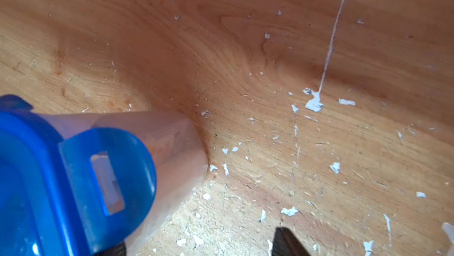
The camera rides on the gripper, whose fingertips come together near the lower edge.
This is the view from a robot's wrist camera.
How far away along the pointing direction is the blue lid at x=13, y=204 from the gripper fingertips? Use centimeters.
Approximately 0.8 cm.
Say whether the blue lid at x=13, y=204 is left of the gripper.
Yes.
